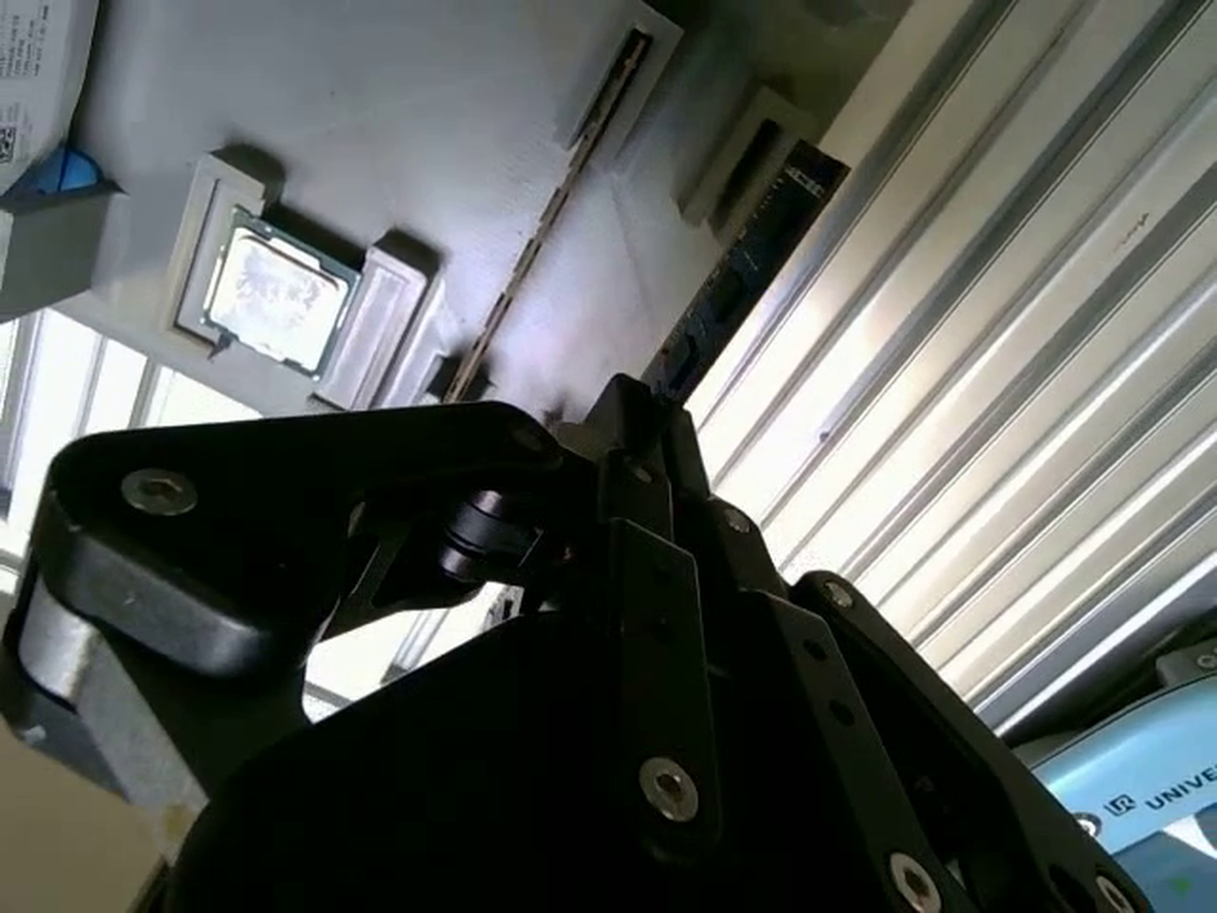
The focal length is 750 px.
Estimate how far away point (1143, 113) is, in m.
0.192
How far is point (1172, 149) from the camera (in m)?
0.196
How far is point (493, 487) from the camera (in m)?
0.102
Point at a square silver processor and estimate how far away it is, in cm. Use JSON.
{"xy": [280, 295], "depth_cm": 20.7}
